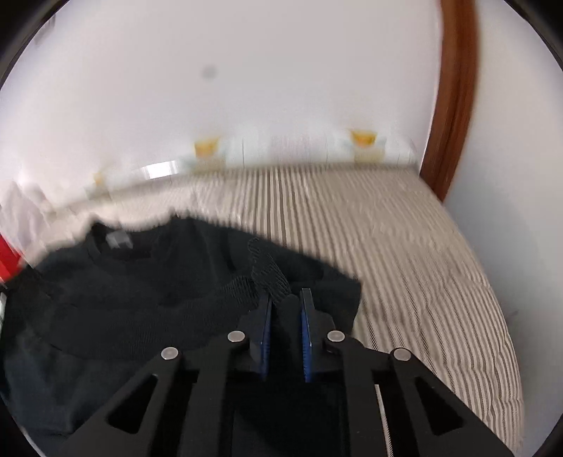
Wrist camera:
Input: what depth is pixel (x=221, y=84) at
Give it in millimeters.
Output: 244 millimeters
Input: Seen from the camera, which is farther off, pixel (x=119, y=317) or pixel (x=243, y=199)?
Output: pixel (x=243, y=199)
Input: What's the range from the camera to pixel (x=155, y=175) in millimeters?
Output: 291 millimeters
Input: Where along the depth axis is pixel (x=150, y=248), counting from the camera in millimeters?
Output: 205 millimeters
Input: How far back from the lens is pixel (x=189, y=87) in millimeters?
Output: 238 millimeters
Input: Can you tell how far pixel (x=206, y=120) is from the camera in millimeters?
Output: 280 millimeters
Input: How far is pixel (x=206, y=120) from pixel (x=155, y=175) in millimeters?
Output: 118 millimeters
